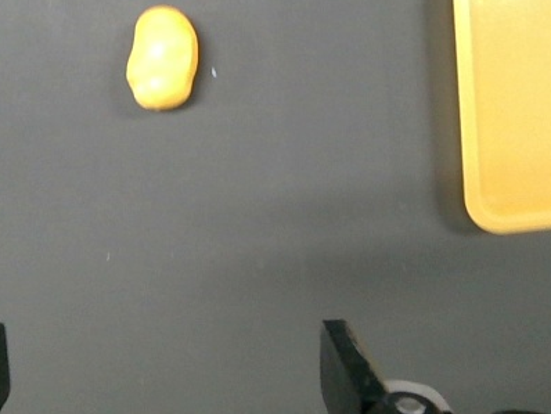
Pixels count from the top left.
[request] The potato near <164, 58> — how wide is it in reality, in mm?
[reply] Around 64 mm
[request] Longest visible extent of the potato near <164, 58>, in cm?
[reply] Around 9.3 cm
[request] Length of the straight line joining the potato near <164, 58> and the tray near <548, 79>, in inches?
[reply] Around 14.6 in
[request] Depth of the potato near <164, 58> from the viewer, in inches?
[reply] Around 19.0 in
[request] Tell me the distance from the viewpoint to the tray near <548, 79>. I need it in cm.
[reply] Around 51.4 cm
